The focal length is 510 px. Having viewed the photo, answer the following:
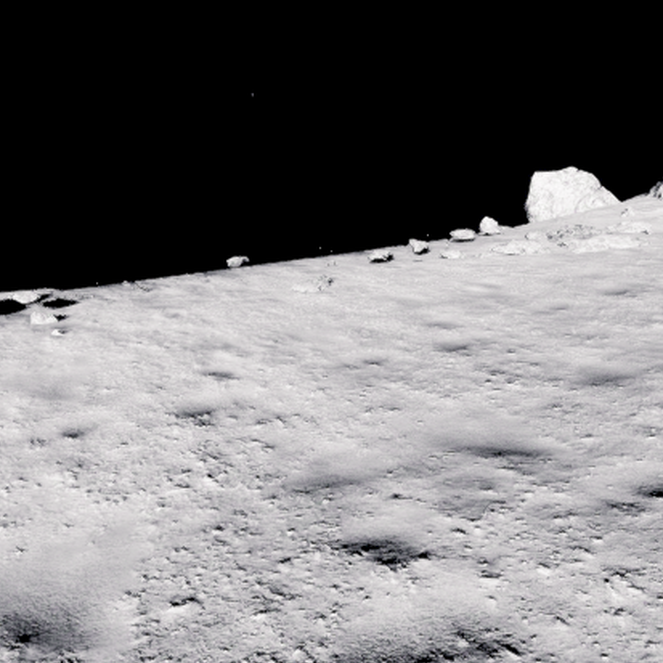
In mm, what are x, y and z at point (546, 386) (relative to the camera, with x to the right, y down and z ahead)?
(2820, 731, 6762)

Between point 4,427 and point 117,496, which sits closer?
point 117,496

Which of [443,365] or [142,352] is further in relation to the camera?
[142,352]

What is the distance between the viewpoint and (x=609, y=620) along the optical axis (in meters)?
2.94

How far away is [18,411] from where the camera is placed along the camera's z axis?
21.0 feet

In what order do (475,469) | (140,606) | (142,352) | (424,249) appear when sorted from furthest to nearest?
(424,249) > (142,352) > (475,469) > (140,606)

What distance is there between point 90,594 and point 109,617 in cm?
33

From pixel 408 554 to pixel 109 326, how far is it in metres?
7.67

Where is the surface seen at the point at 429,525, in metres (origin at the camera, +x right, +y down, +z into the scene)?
(0.76, 1.53, 4.00)

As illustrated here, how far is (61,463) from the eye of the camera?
5.35 meters

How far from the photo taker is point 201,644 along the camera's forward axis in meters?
3.05

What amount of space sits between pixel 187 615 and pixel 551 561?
2451 millimetres

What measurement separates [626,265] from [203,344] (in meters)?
9.25

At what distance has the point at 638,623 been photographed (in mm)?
2894

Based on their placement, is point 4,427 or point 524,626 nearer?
point 524,626

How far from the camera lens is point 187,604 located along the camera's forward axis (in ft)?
11.1

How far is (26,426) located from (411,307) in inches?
272

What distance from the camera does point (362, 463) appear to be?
5177mm

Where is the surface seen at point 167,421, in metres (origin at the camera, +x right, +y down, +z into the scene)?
(-1.97, 1.09, 6.13)

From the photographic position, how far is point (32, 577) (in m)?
3.85

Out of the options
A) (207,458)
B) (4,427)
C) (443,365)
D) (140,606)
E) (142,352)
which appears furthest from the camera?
(142,352)

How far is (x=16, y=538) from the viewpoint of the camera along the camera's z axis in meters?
4.31

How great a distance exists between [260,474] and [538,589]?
109 inches
